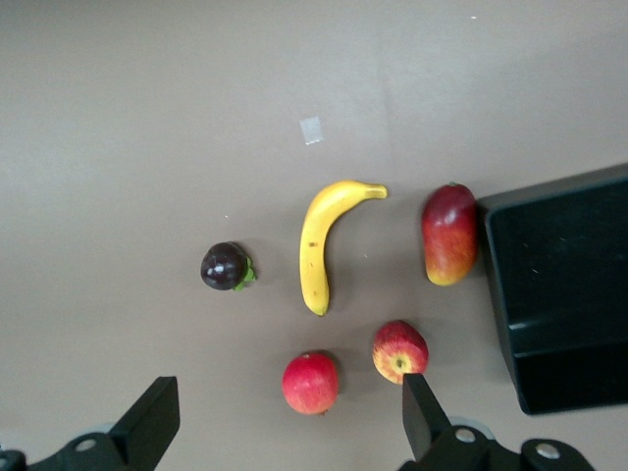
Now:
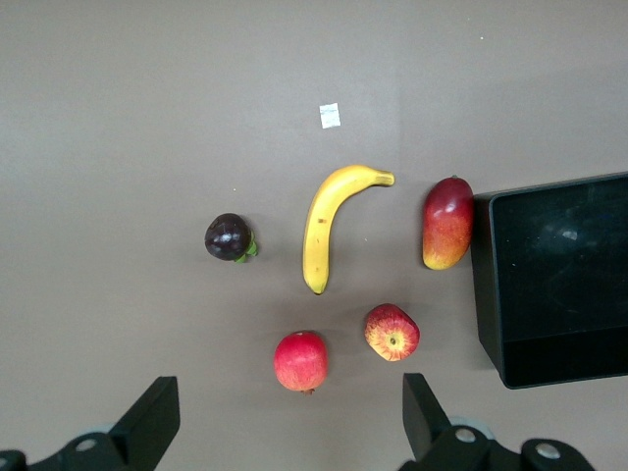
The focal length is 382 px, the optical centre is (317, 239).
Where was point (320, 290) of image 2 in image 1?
[322, 313]
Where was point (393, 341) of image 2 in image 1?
[400, 364]
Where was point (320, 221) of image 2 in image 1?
[311, 244]
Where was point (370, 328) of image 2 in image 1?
[374, 350]
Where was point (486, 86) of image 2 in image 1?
[483, 75]
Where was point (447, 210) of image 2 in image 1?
[446, 223]
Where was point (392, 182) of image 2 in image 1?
[384, 195]
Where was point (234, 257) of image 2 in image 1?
[231, 286]
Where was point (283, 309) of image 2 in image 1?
[289, 330]
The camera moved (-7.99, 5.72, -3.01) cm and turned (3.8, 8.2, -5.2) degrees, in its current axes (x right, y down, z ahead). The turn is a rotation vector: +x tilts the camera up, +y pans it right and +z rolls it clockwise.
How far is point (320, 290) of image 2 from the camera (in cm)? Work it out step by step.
Match in image 1: (322, 313)
Lens distortion: small
Corrected for the turn = (322, 313) rotated by (-3.8, -8.2, 5.2) degrees = (259, 338)
Disparity in x = 259 - 320 = -61 px
Pixels from centre = 259 - 317 = -58 px
Depth = (focal length * move right - pixels from centre * move ahead) / disparity = (382 * (-7.99) - (-58) * (-3.01)) / (-61) = (-3052.18 - 174.58) / (-61) = -3226.76 / (-61) = 52.9 cm
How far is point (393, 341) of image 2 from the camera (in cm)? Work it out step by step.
Match in image 1: (400, 364)
Lens distortion: small
Corrected for the turn = (400, 364) rotated by (-3.8, -8.2, 5.2) degrees = (333, 395)
Disparity in x = 333 - 393 = -60 px
Pixels from centre = 333 - 317 = 16 px
Depth = (focal length * move right - pixels from centre * move ahead) / disparity = (382 * (-7.99) - 16 * (-3.01)) / (-60) = (-3052.18 - (-48.16)) / (-60) = -3004.02 / (-60) = 50.1 cm
